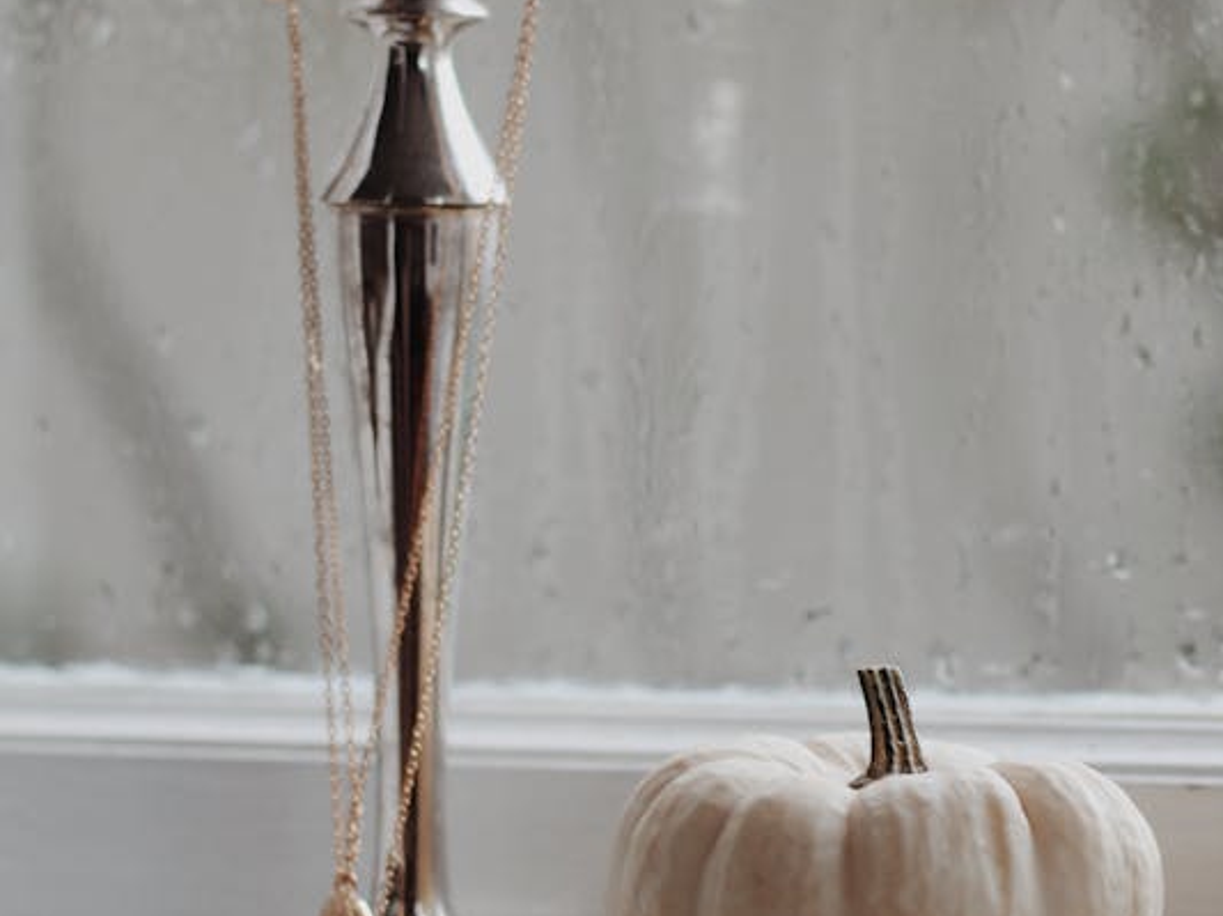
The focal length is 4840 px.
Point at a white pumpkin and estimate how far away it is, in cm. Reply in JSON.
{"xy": [884, 907], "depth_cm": 76.6}
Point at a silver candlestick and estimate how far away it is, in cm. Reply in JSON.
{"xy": [402, 379], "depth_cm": 84.2}
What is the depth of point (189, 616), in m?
0.952
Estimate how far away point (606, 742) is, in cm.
91.4
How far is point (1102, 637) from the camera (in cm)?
91.8
